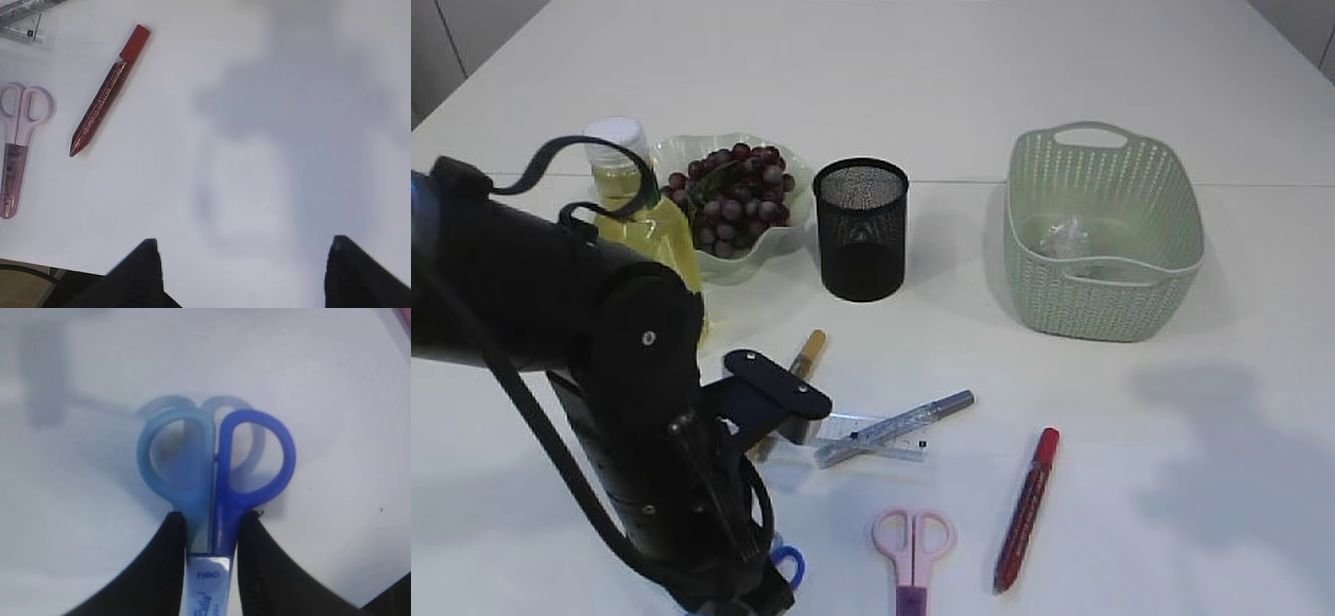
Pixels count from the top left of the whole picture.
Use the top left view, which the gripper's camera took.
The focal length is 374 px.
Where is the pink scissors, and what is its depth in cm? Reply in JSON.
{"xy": [19, 146], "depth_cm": 34.1}
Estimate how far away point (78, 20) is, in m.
0.338
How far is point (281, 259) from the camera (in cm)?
33.2
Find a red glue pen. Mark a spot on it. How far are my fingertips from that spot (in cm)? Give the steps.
Where the fingertips would meet: at (242, 247), depth ≈ 12.1 cm
Red glue pen: at (107, 92), depth ≈ 32.8 cm
Ahead = object depth − fingertip depth = 32.8 − 12.1 = 20.7 cm
Right of the fingertips ≈ -12.0 cm
Down from the fingertips ≈ -9.2 cm
Straight-line distance = √(ahead² + right² + down²) = √(20.7² + (-12.0)² + (-9.2)²) = 25.6 cm
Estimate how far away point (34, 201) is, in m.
0.347
